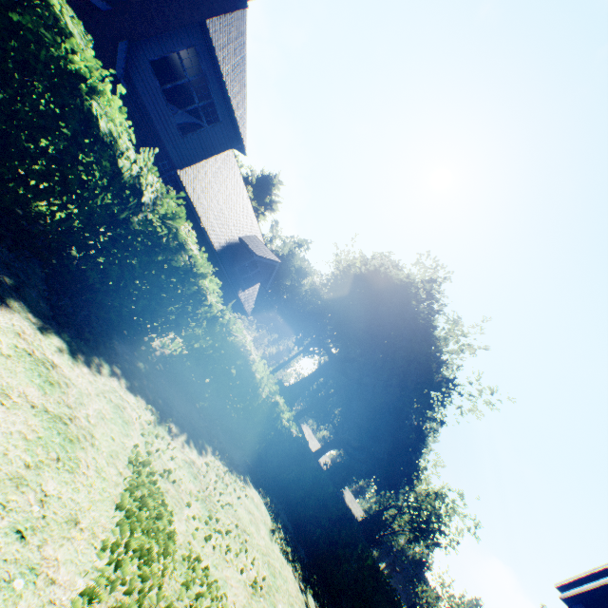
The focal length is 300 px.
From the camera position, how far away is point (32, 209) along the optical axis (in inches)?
210

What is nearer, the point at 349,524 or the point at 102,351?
the point at 102,351

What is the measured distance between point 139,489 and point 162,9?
1458 centimetres

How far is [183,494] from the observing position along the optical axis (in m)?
5.59

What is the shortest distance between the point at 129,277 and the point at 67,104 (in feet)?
9.08

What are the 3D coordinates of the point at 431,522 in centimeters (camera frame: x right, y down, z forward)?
(2408, 4126, 5728)

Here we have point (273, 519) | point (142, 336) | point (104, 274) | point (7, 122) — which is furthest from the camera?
point (273, 519)

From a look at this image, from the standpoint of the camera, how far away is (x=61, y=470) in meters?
2.94

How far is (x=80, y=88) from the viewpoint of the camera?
4305mm

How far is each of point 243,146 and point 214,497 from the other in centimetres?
1438

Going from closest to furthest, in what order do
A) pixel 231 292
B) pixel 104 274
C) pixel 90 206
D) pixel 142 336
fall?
pixel 90 206, pixel 104 274, pixel 142 336, pixel 231 292

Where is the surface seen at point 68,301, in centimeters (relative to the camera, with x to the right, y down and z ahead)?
(-391, -4, 506)

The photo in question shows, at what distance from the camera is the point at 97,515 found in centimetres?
304

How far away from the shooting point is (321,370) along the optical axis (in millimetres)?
48344

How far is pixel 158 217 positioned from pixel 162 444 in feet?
14.4

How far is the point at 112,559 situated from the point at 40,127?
532cm

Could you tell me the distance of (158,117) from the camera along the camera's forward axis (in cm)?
1271

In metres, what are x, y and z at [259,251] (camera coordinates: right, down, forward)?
(-2.88, -3.43, 19.80)

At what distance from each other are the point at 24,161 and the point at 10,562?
4.82 metres

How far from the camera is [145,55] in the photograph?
37.6 ft

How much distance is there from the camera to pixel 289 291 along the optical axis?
65.4 metres

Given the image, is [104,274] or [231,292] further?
[231,292]

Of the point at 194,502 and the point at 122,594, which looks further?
the point at 194,502
